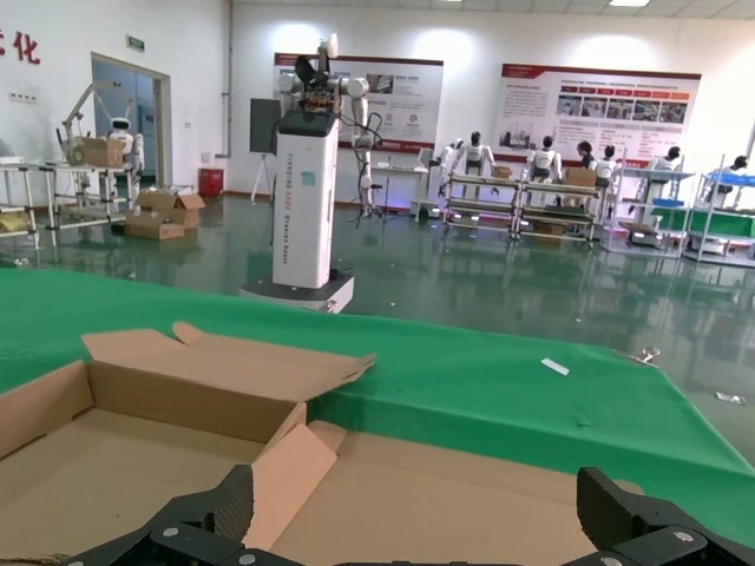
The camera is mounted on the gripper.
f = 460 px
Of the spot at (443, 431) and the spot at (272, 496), the spot at (443, 431) is lower.
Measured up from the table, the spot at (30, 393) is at 3.8 cm.
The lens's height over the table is 26.8 cm.
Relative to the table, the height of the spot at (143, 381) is 3.1 cm.
